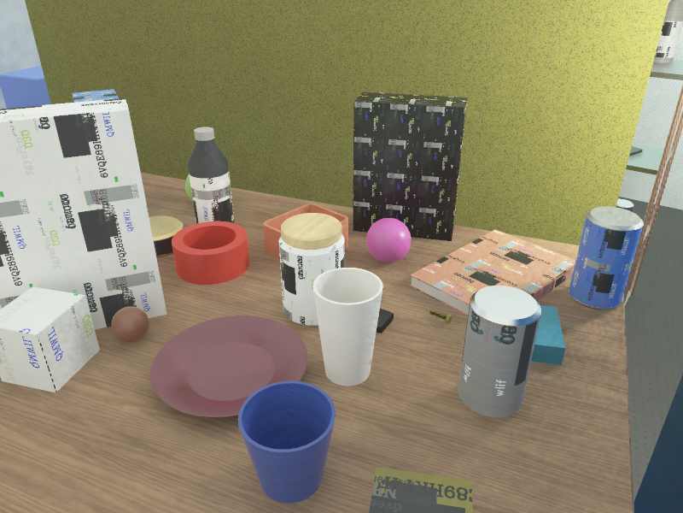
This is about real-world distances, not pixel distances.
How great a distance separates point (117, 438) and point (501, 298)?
39.6 centimetres

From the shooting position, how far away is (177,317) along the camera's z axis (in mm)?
722

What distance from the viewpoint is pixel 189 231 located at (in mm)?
831

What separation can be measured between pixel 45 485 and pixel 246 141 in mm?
1100

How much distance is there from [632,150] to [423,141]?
4.231 feet

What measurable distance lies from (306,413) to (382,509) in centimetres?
10.4

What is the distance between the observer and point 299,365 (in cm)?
61.5

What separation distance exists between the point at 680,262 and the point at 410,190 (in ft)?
6.473

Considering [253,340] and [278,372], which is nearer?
[278,372]

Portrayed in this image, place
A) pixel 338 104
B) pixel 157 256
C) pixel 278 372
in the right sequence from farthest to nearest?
pixel 338 104, pixel 157 256, pixel 278 372

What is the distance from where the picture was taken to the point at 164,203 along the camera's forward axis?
3.405 ft

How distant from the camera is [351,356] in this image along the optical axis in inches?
23.03

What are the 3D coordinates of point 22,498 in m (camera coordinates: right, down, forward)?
(-0.277, 0.210, 0.486)

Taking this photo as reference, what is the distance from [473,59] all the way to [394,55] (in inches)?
6.73

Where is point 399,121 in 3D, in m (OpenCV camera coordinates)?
(0.086, -0.200, 0.832)

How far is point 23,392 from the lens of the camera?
603 millimetres

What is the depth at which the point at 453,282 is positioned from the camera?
761 mm

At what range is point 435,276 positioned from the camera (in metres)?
0.775

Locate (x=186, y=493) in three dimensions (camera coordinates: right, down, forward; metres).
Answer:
(-0.136, 0.207, 0.491)

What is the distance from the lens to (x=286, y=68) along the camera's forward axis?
133.8 centimetres

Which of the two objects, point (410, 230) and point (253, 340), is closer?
point (253, 340)

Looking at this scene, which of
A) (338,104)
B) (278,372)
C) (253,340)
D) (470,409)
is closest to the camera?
(470,409)

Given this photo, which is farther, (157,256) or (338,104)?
(338,104)
